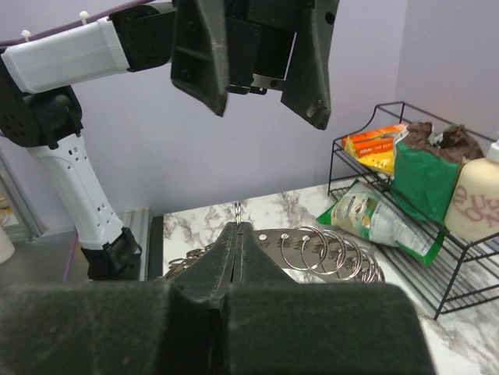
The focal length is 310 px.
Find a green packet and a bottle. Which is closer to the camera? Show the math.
Green packet: pixel (362, 212), depth ~ 67.9 cm
Bottle: pixel (472, 216), depth ~ 47.2 cm
Comparison: 47.2 < 67.9
Answer: bottle
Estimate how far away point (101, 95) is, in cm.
70.8
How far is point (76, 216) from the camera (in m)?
0.497
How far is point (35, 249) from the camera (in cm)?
76.0
